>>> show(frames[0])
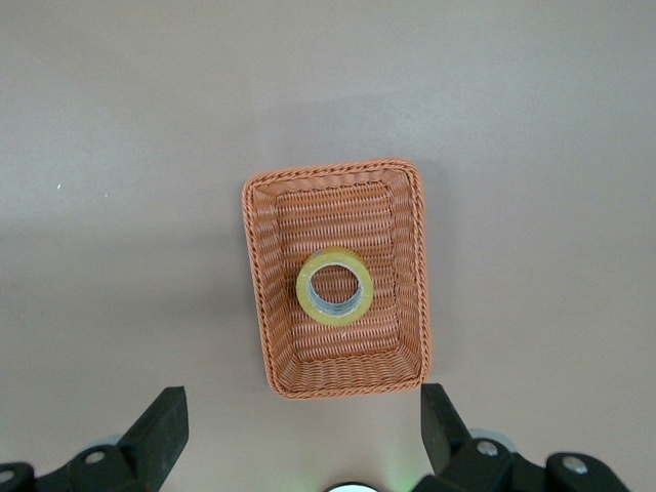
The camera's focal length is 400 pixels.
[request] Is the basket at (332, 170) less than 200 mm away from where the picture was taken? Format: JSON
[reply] {"estimate": false}
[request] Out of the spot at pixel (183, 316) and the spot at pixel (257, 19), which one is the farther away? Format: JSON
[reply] {"estimate": "spot at pixel (183, 316)"}
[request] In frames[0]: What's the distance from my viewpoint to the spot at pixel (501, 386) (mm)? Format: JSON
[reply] {"estimate_mm": 641}
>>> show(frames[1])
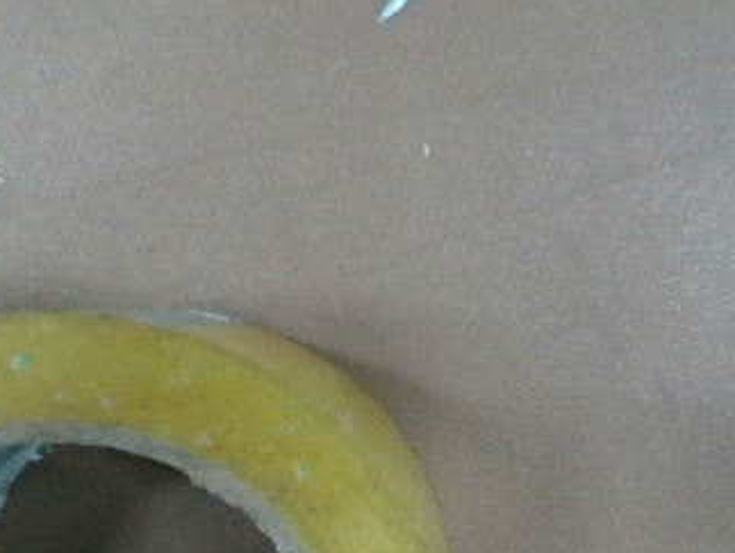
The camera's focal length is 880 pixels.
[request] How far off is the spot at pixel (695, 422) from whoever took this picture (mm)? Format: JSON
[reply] {"estimate_mm": 150}
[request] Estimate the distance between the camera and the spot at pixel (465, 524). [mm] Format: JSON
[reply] {"estimate_mm": 151}
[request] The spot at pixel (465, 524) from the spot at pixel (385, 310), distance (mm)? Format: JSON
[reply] {"estimate_mm": 40}
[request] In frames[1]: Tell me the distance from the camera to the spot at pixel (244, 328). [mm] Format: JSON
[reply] {"estimate_mm": 140}
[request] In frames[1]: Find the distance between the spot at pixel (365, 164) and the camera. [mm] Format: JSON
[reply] {"estimate_mm": 155}
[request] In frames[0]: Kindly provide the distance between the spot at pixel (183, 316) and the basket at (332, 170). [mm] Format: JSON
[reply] {"estimate_mm": 333}
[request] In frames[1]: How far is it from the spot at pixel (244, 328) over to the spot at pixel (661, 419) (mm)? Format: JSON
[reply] {"estimate_mm": 73}
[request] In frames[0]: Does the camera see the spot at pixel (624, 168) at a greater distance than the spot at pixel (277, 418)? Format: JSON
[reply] {"estimate": false}
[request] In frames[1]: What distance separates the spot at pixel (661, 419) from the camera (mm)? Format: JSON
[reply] {"estimate_mm": 150}
